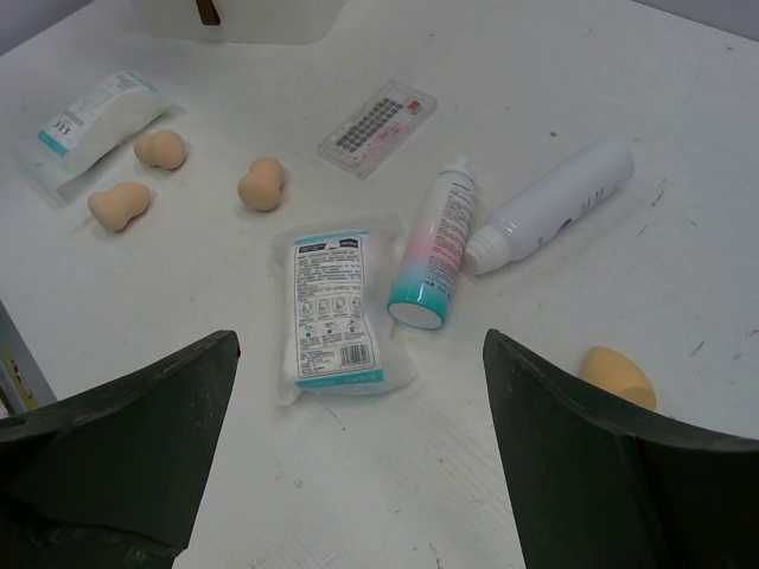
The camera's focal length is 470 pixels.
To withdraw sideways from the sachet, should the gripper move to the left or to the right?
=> right
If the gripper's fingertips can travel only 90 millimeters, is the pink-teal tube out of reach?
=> yes
